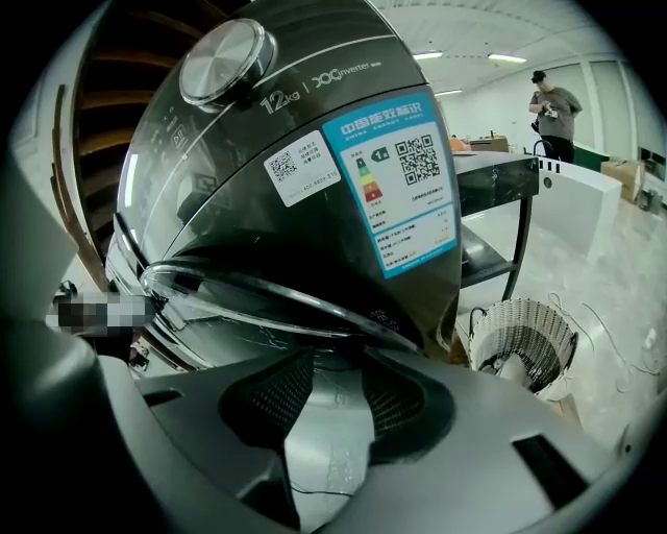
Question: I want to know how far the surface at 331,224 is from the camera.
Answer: about 11.1cm

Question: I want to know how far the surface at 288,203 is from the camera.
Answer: about 10.5cm

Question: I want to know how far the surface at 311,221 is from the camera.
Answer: about 11.1cm

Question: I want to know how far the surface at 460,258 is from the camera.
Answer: about 12.5cm

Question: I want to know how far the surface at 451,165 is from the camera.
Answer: about 8.5cm

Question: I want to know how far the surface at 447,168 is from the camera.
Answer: about 8.6cm

